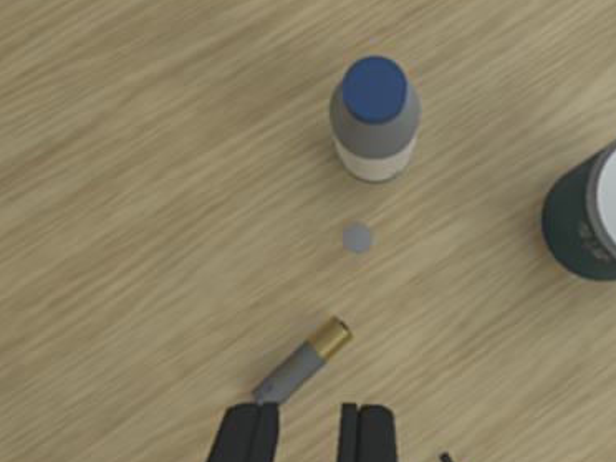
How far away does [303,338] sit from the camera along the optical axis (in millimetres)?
456

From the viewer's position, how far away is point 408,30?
468 mm

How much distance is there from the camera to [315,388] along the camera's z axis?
45.3 centimetres

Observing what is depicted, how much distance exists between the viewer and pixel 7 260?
477mm

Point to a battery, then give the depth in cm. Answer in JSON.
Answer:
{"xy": [303, 363], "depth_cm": 43.6}

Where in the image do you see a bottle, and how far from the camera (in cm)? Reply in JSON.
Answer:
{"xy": [375, 120], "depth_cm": 32.9}

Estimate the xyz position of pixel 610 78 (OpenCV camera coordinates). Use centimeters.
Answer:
(19.7, -9.9, 45.2)

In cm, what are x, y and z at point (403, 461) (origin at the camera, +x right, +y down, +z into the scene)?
(5.7, 13.6, 44.4)

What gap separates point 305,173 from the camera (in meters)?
0.465

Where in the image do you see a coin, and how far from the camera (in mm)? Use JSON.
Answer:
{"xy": [358, 237], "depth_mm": 456}

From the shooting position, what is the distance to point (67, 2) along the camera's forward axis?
0.490m

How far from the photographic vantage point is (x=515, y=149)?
1.490 ft

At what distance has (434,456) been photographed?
44.2 cm
